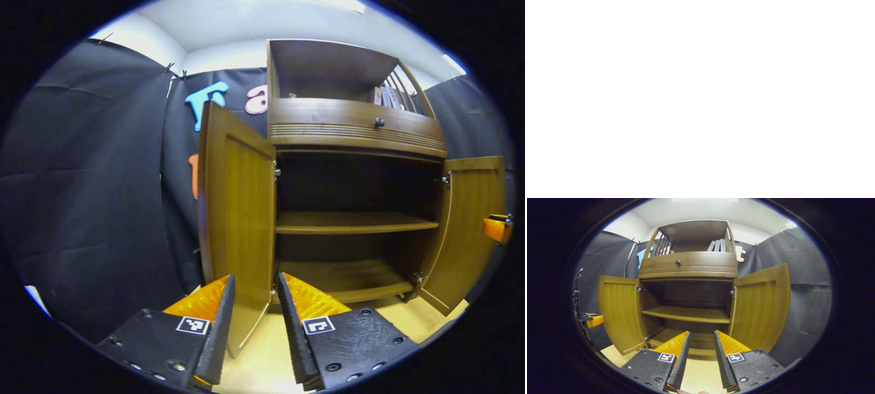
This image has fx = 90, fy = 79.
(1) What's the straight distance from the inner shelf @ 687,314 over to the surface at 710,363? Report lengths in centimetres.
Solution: 41.5 centimetres.
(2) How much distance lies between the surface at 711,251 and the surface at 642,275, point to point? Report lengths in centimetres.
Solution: 52.1 centimetres.
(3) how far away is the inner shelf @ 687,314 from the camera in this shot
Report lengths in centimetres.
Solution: 45.5 centimetres.
